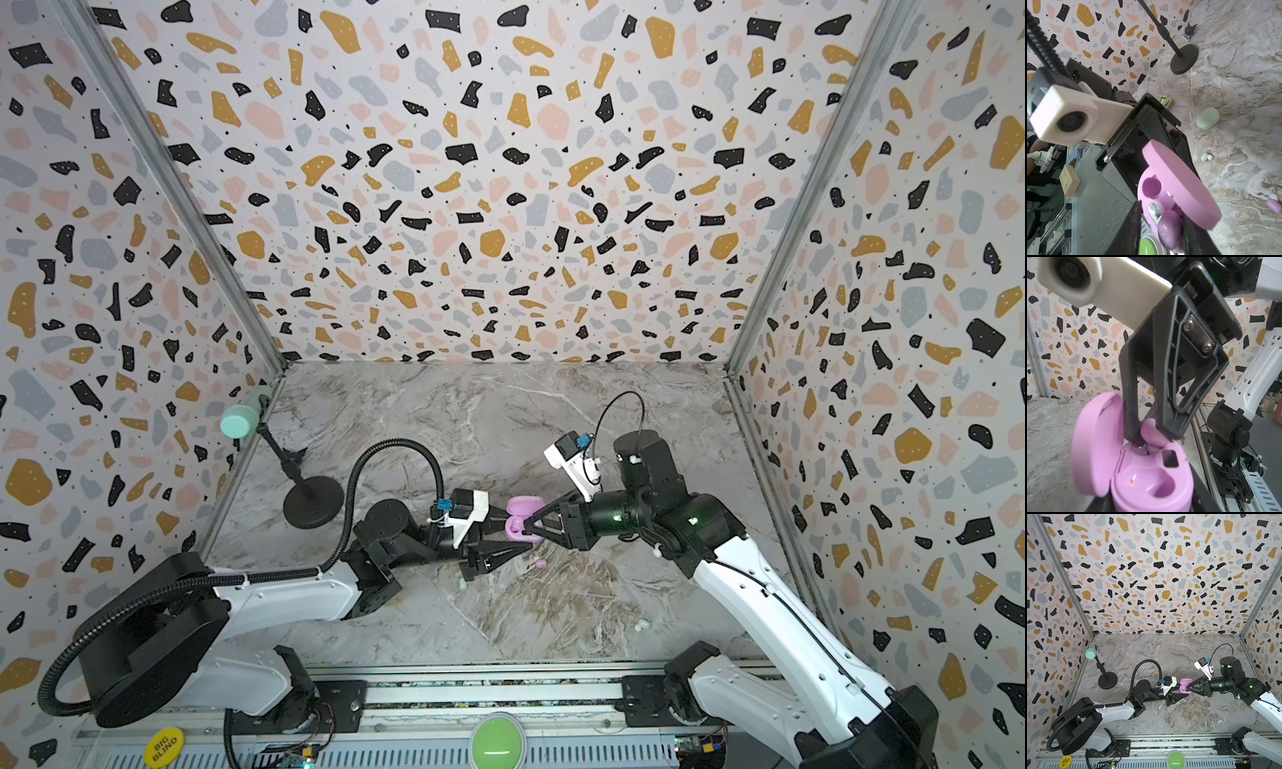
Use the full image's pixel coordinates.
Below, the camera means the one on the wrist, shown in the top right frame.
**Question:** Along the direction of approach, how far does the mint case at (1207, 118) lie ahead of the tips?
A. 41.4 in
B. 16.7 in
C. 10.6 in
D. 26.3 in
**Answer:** C. 10.6 in

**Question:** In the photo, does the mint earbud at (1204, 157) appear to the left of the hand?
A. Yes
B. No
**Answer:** B. No

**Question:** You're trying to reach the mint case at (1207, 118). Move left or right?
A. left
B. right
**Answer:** B. right

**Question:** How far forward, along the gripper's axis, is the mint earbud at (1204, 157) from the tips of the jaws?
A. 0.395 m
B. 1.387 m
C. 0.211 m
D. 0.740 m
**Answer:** C. 0.211 m

